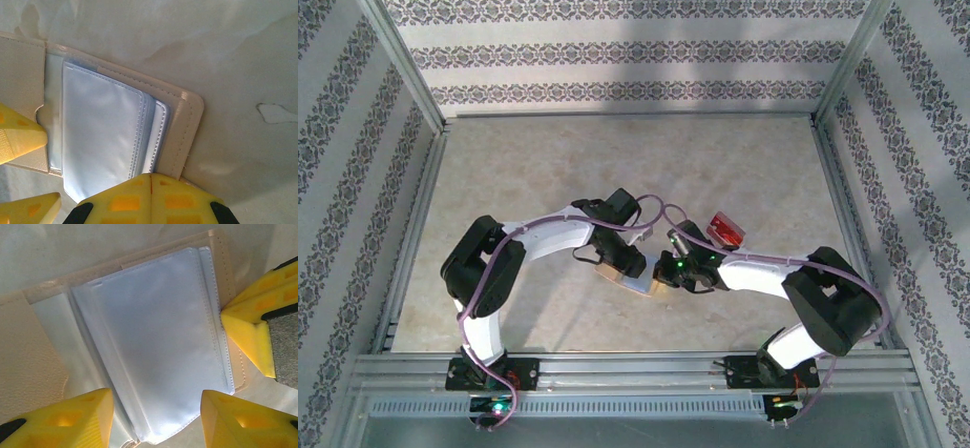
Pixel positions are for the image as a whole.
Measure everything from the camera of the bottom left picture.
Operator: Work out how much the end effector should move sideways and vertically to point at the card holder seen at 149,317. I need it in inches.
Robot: Left by 0.2 inches; up by 1.2 inches
